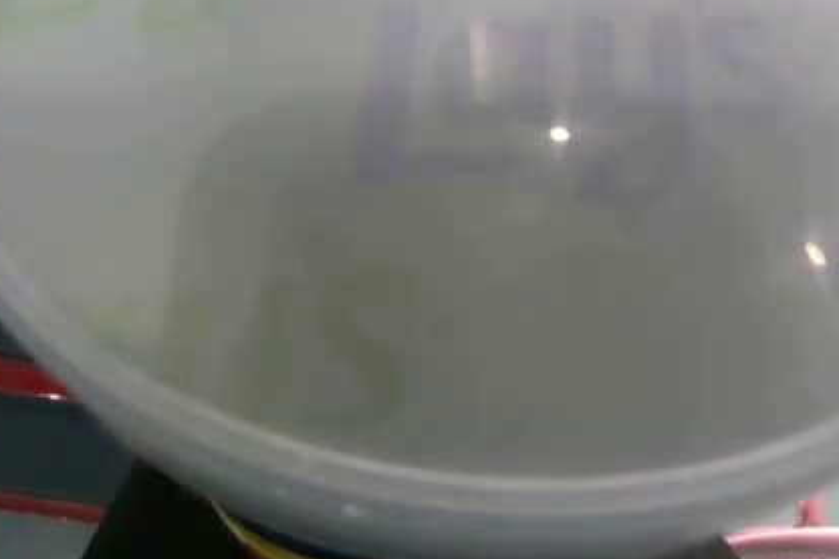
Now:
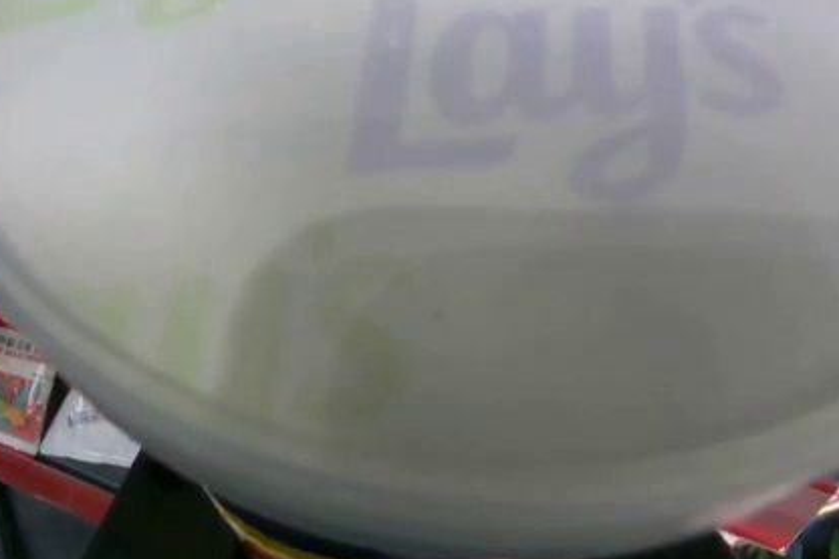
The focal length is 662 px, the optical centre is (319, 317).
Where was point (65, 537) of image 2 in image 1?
out of view
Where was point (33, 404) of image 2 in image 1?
out of view
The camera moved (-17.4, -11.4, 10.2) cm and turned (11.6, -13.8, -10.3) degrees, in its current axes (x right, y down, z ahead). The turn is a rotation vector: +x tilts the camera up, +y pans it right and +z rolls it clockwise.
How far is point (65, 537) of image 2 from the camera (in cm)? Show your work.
In image 1: out of view, so can't triangulate
Depth ≈ 101.2 cm
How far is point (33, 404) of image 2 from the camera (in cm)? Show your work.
In image 1: out of view, so can't triangulate
Depth ≈ 68.6 cm
